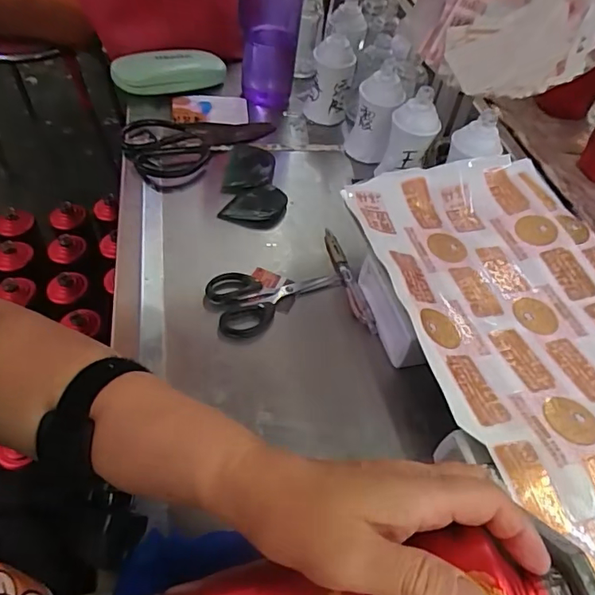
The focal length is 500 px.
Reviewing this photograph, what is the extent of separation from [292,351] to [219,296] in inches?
3.43

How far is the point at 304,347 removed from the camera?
1.571ft

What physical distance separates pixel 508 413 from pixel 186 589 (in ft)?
0.80

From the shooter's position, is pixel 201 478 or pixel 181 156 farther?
pixel 181 156

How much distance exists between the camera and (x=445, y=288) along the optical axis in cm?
44.8

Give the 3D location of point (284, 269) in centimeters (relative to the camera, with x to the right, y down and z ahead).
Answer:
(-1.4, -2.9, 51.3)

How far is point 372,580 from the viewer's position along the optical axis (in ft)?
0.65

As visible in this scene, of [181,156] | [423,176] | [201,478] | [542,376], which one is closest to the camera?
[201,478]

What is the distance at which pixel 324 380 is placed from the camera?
0.47 metres

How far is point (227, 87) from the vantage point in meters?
0.69

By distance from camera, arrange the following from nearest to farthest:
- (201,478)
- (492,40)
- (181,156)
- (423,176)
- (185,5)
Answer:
(201,478) < (492,40) < (423,176) < (181,156) < (185,5)

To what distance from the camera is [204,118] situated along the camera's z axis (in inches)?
25.62

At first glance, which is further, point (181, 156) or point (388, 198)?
point (181, 156)

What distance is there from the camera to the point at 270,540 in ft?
0.70

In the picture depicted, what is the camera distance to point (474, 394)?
369 mm

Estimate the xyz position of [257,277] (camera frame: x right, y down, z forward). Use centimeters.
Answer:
(-4.0, -2.0, 49.2)

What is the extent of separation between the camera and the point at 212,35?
2.339 ft

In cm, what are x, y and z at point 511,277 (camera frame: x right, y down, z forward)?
(19.9, -1.9, 46.6)

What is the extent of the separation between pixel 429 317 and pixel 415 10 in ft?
0.98

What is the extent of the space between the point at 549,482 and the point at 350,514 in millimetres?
193

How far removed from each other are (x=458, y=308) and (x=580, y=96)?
1.558ft

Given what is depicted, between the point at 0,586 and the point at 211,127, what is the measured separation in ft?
1.74

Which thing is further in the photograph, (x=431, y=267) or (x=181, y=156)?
(x=181, y=156)
